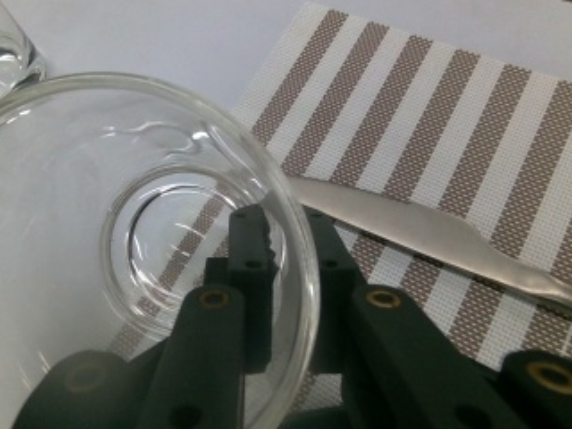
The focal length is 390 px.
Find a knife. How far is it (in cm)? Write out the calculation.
Pixel: (431, 233)
Edge pixels: (450, 265), (468, 223)
Span in pixels = sqrt((468 - 450)^2 + (265 - 223)^2) = 46 px
Actual span: about 1.9 cm
Depth = focal length * actual span / span in pixels = 390 * 1.9 / 46 = 16.1 cm
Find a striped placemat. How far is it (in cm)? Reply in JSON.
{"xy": [385, 111], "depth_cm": 18.1}
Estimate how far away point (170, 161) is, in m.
0.17
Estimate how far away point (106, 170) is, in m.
0.17
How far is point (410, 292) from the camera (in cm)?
15.2
